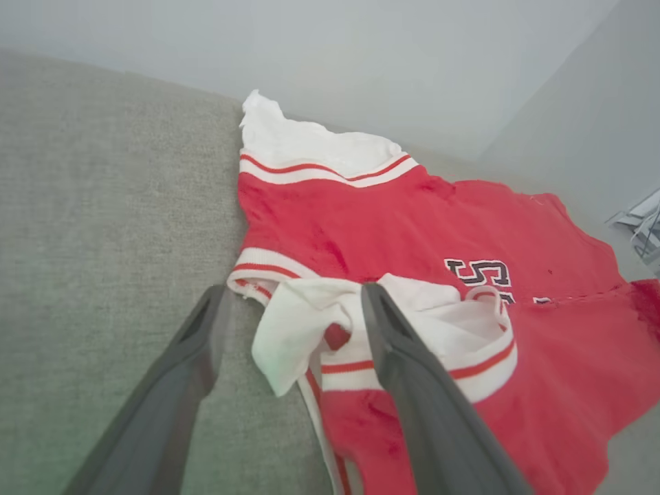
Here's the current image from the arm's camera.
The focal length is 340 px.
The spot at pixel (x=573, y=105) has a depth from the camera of seventy-five centimetres.
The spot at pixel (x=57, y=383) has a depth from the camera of eleven centimetres.
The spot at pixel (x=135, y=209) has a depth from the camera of seventeen centimetres.
